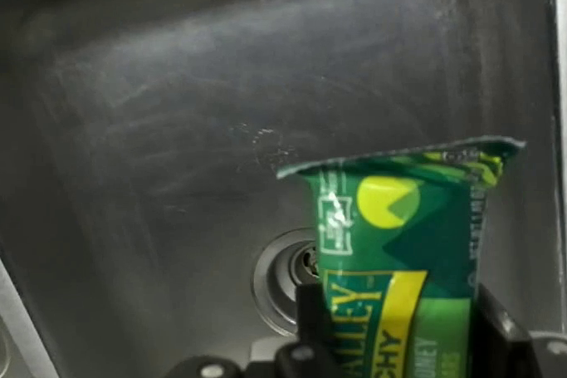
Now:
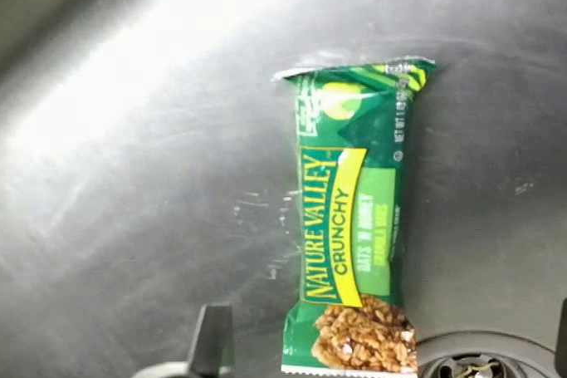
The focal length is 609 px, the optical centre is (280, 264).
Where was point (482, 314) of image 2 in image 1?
hidden
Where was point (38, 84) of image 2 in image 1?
[147, 26]
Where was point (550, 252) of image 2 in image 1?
hidden
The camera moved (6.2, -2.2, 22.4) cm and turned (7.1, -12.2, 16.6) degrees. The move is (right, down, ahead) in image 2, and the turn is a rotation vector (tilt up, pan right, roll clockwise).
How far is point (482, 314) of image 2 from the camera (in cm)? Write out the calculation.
Match in image 1: hidden, so can't triangulate
Estimated depth ≈ 25.7 cm
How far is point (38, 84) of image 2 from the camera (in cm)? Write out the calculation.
Match in image 1: (147, 26)
Lens distortion: small
With the camera's turn undone = (147, 26) rotated by (-7.1, 12.2, -16.6) degrees = (232, 141)
Disparity in x = 232 - 38 = 194 px
Pixels from centre = 232 - 280 = -48 px
Depth = (focal length * move right - pixels from centre * move ahead) / disparity = (609 * 6.2 - (-48) * 22.4) / 194 = (3775.8 - (-1075.2)) / 194 = 4851 / 194 = 25.0 cm
